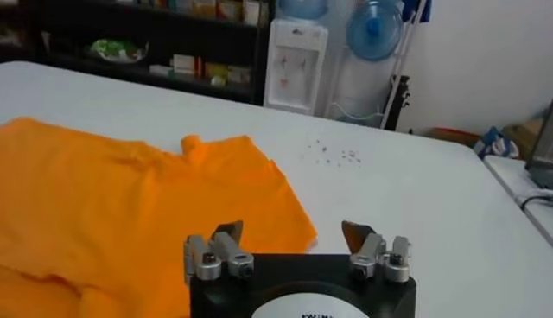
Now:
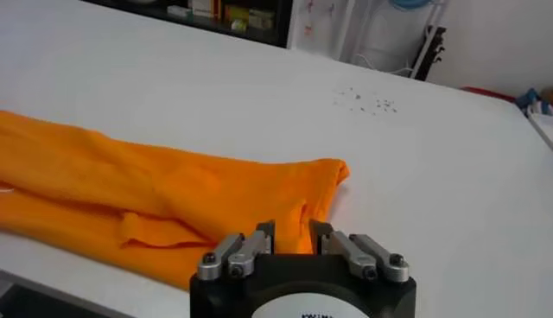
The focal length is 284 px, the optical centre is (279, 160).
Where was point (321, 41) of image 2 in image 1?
[297, 92]
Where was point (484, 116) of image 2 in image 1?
[443, 160]
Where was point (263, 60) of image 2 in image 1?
[235, 117]
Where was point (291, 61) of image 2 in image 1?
[261, 118]
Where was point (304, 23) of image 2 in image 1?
[279, 77]
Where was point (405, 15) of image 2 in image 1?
[372, 66]
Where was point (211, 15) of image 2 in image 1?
[192, 72]
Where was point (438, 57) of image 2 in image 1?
[406, 102]
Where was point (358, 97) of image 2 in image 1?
[324, 149]
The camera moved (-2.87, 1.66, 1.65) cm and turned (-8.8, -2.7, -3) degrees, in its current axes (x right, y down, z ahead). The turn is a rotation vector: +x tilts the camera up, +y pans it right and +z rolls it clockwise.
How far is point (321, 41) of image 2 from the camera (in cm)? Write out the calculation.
Match in image 1: (297, 92)
Lens distortion: small
With the camera's turn undone = (297, 92) rotated by (8.8, 2.7, 3) degrees = (317, 45)
Parallax in x = 317 − 321 = -4 px, too small to triangulate
Depth ≈ 151.9 cm
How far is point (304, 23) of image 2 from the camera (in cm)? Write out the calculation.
Match in image 1: (279, 77)
Lens distortion: small
With the camera's turn undone = (279, 77) rotated by (8.8, 2.7, 3) degrees = (299, 27)
Parallax in x = 299 − 304 = -5 px, too small to triangulate
Depth ≈ 146.6 cm
